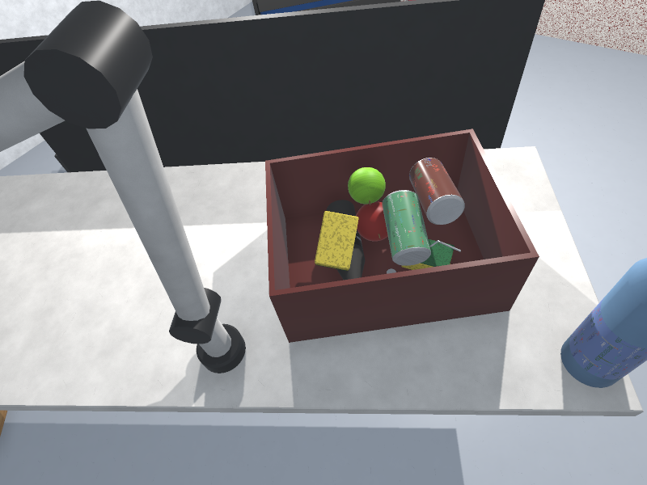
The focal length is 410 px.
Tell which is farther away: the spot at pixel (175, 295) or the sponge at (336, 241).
Probably the sponge at (336, 241).
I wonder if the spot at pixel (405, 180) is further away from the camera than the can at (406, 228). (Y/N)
Y
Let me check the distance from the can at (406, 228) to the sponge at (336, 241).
Somewhere around 12.7cm.
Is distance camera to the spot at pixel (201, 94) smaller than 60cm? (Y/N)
N
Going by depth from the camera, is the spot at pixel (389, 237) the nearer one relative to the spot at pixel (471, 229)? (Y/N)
Y
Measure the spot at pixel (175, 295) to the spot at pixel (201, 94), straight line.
It's about 79.6cm.
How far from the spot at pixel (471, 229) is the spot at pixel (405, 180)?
~16.8cm
